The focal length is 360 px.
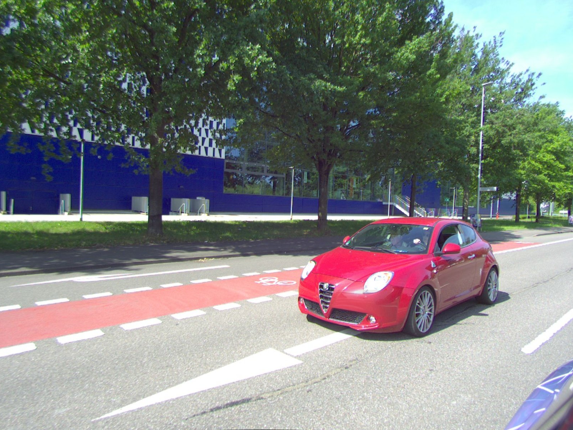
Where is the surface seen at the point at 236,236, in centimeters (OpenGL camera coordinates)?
(-231, -94, -1633)

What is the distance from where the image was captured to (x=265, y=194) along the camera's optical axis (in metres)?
35.5

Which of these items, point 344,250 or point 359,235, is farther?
point 359,235

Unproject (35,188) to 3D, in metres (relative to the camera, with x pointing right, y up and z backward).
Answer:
(-16.39, 1.66, -22.20)

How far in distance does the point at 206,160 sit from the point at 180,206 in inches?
221

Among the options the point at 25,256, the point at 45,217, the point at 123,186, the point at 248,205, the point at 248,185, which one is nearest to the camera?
the point at 25,256

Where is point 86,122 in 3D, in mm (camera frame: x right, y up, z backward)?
(-6795, 3026, -11587)

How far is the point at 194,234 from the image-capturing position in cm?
1532

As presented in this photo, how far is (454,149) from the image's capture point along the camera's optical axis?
2507 centimetres

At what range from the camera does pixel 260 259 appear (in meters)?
11.2

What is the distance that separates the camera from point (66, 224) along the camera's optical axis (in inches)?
637

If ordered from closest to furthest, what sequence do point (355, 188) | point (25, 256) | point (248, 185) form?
point (25, 256)
point (248, 185)
point (355, 188)

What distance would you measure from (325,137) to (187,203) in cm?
1297

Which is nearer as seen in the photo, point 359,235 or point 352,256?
point 352,256

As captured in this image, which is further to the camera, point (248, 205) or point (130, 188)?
point (248, 205)

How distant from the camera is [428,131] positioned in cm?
2179

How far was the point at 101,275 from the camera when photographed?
7762mm

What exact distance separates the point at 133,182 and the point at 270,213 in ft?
44.2

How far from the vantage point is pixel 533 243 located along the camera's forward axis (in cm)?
1959

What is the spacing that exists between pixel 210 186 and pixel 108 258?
2190 cm

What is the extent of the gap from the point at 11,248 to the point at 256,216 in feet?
64.2

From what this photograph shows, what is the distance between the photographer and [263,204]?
35448 millimetres

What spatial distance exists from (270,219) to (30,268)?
19.9 meters
